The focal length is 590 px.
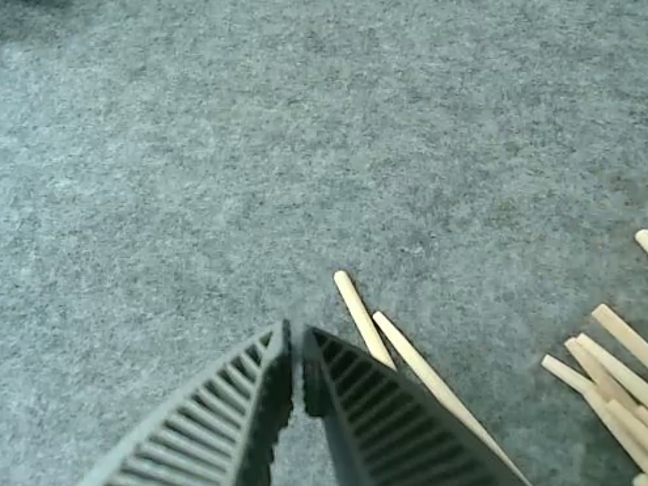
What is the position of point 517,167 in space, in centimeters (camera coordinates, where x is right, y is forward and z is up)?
(8.1, 24.4, 3.2)

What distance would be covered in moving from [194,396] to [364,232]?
5.63 inches

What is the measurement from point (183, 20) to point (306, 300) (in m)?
0.185

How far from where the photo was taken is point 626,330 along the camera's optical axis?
200 mm

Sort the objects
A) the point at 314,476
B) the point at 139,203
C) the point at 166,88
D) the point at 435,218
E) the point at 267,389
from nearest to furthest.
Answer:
the point at 267,389 < the point at 314,476 < the point at 435,218 < the point at 139,203 < the point at 166,88

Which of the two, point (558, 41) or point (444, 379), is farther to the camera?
point (558, 41)

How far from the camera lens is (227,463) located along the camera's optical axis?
88 millimetres

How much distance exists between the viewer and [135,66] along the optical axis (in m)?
0.310

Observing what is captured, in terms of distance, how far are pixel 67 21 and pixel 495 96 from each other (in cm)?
24.0

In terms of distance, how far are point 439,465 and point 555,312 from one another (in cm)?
14.2

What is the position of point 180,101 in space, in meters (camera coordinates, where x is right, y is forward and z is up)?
(-0.070, 0.292, 0.069)

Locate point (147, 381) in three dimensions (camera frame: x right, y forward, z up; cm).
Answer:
(-6.5, 22.1, -5.1)

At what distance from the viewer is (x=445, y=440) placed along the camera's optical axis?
0.091m

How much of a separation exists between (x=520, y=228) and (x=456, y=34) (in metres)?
0.113

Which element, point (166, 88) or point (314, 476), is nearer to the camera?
point (314, 476)

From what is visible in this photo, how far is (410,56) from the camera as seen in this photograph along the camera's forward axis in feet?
0.933

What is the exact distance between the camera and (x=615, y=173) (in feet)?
0.775

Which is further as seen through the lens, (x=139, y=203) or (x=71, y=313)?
(x=139, y=203)

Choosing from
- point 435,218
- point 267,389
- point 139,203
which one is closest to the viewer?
point 267,389

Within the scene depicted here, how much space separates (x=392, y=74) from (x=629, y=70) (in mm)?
106

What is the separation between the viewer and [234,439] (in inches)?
3.65

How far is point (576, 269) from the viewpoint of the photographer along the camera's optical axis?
0.218 meters

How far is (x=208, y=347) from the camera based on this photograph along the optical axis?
0.224 m
